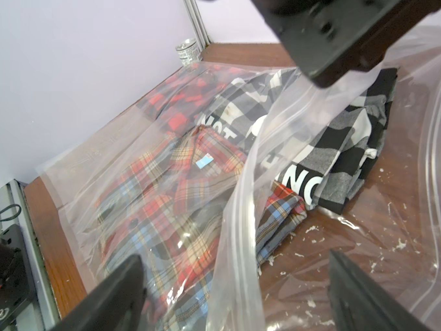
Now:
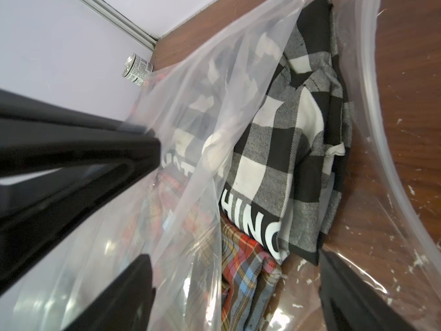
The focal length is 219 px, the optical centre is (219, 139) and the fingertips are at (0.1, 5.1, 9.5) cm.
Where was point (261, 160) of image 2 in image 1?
[311, 143]
